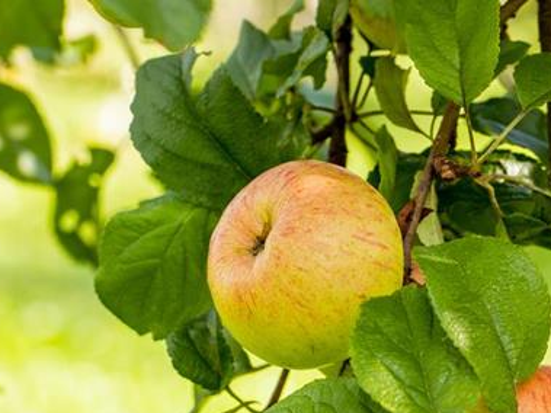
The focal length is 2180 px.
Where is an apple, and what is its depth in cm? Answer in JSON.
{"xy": [301, 262], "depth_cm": 79.5}
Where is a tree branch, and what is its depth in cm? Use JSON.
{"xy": [426, 181], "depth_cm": 81.2}
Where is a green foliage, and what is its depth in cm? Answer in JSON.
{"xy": [490, 311], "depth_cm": 77.3}
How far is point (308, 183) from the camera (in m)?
0.82
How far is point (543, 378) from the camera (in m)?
0.79
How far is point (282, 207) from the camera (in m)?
0.81
